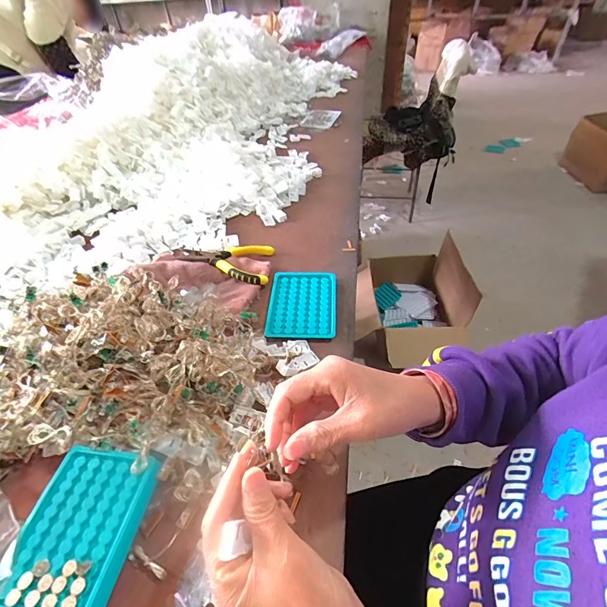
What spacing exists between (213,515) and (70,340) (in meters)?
0.268

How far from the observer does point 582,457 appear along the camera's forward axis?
0.737 ft

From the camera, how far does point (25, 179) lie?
73.3cm

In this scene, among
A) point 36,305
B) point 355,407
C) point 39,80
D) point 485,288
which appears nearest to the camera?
point 355,407

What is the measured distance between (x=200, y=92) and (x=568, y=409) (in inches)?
42.21

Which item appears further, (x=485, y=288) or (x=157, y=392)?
(x=485, y=288)

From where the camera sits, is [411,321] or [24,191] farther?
[411,321]

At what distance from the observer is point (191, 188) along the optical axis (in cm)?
75.1

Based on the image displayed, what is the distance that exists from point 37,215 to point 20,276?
0.585ft

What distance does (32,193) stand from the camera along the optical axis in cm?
73.0

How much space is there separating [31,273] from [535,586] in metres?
0.747

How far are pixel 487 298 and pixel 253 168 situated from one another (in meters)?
1.278

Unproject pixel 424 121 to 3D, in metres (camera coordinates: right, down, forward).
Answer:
(0.535, -0.806, 1.608)

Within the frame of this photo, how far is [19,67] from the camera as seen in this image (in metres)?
1.435

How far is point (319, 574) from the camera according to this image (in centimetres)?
21.5

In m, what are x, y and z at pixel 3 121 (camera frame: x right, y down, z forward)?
(-0.849, -0.516, 1.026)

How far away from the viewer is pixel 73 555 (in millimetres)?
309

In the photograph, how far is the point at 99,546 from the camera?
313 millimetres

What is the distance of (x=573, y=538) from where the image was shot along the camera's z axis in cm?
20.5

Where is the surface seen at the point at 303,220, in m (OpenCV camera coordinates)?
(-0.001, -0.162, 0.706)

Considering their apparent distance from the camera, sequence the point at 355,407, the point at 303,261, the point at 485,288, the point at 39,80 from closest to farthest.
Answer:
the point at 355,407 → the point at 303,261 → the point at 39,80 → the point at 485,288

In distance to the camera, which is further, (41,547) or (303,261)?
(303,261)

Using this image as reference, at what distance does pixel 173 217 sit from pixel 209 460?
0.483 m
